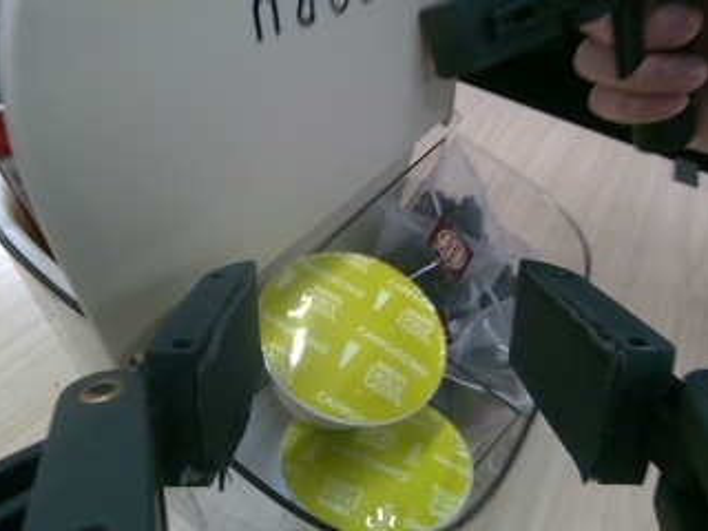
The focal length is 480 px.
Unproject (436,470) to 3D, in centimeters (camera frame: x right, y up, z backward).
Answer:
(2.3, -5.6, -13.1)

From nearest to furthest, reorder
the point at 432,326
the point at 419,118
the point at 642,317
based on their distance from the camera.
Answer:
1. the point at 432,326
2. the point at 419,118
3. the point at 642,317

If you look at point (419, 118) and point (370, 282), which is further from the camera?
point (419, 118)

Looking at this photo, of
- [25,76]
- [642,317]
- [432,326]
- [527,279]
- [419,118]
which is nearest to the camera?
[25,76]

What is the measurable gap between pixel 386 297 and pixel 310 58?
0.07m

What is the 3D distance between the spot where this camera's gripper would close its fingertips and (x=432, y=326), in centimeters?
3.3

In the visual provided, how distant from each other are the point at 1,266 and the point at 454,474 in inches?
11.14

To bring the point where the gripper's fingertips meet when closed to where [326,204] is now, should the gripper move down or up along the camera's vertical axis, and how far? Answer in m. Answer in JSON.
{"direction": "up", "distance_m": 0.026}

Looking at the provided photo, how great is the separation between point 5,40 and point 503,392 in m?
0.15

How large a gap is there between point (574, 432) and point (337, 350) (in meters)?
0.06

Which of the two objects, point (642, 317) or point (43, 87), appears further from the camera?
point (642, 317)

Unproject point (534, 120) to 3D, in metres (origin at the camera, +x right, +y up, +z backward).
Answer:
(0.175, 0.141, -0.471)

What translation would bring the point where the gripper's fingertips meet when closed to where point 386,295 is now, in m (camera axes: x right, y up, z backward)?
(0.003, -0.001, -0.027)

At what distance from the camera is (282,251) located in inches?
5.31

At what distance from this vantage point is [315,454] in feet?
0.43

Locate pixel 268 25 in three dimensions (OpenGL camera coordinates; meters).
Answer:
(-0.019, 0.052, -0.103)

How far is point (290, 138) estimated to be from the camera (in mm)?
123

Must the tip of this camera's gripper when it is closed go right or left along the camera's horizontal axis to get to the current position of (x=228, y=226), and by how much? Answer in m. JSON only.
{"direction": "left", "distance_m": 0.034}

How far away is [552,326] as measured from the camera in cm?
8.6

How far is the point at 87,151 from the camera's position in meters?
0.08

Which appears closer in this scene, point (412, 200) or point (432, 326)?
point (432, 326)

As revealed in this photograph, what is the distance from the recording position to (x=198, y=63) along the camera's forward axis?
9.1 centimetres

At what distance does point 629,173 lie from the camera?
0.43 meters

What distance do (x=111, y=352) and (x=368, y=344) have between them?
0.06 meters

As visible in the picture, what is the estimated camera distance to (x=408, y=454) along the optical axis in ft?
0.44

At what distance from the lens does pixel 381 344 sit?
0.13 m

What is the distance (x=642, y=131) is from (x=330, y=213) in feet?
0.55
